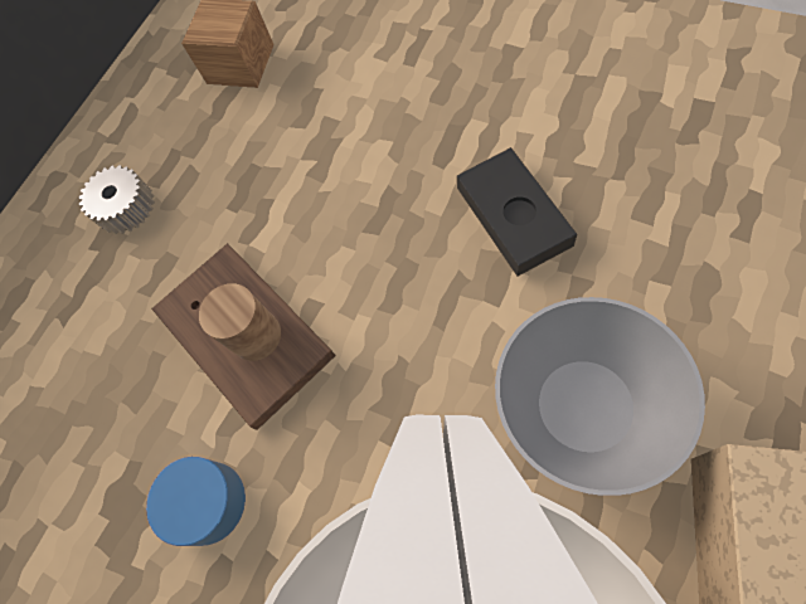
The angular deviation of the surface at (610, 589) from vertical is 29 degrees.
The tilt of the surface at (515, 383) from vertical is 32 degrees.
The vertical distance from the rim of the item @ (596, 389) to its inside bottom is 31 millimeters.
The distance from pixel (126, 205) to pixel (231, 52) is 115 millimeters.
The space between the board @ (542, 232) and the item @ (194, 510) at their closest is 177 millimeters.
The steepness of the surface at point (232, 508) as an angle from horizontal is 90 degrees.
